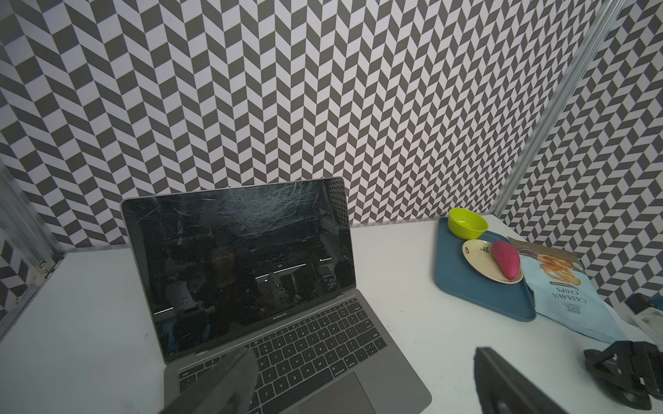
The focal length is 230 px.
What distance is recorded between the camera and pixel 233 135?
44.9 centimetres

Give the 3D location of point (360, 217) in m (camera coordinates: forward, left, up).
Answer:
(0.671, -0.054, -0.008)

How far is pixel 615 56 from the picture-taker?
57.6 centimetres

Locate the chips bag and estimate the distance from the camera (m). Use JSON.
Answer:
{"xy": [566, 300], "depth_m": 0.499}

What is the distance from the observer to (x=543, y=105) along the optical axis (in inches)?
26.64

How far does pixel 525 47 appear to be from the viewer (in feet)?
1.796

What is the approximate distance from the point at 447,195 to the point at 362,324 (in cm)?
51.8

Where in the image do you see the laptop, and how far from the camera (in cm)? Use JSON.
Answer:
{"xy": [251, 272], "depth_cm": 35.9}

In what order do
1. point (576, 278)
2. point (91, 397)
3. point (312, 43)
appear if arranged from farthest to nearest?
point (576, 278) > point (312, 43) > point (91, 397)

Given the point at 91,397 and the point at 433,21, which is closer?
the point at 91,397

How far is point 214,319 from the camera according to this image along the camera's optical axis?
33.6 cm

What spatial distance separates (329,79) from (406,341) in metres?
0.469

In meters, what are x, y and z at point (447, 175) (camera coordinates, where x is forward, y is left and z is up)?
(0.706, -0.320, 0.111)

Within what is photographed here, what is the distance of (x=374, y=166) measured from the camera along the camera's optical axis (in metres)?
0.598

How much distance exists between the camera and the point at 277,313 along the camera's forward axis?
1.260 feet

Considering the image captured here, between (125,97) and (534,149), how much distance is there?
40.90 inches

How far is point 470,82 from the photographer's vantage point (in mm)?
554

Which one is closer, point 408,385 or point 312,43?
point 408,385

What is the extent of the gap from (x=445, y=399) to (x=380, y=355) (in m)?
0.104
